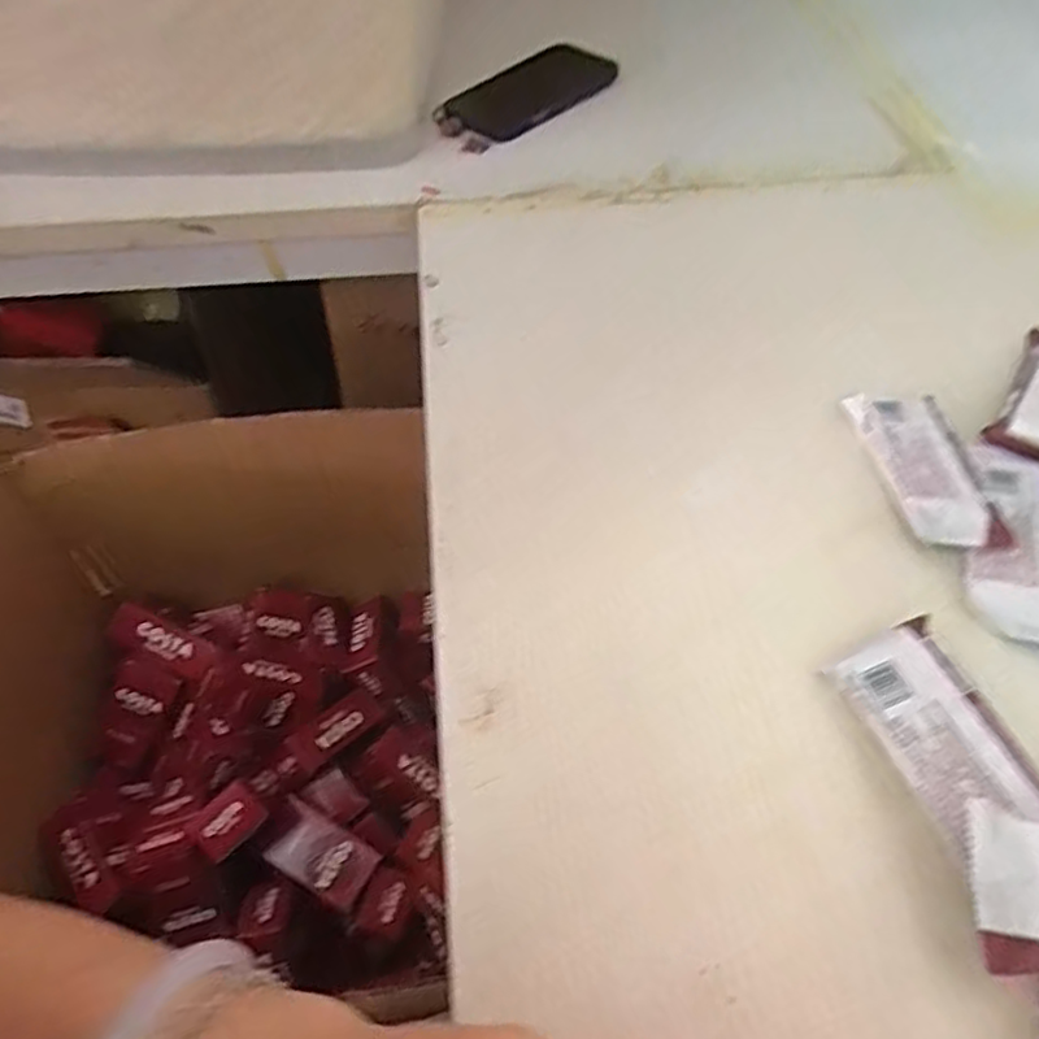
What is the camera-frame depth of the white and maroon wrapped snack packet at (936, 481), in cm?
40.3
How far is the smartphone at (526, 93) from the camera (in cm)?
67.4
